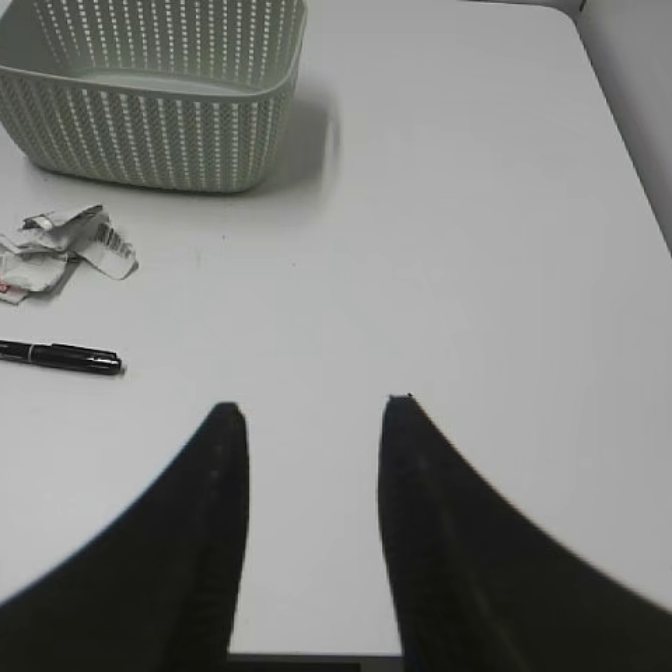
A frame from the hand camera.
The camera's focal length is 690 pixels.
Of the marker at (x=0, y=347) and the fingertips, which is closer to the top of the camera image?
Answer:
the marker at (x=0, y=347)
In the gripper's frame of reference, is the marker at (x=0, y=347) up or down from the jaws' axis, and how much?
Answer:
down: 0.102 metres
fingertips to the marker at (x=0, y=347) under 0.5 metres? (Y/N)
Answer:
Y
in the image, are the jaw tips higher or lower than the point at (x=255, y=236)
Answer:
lower
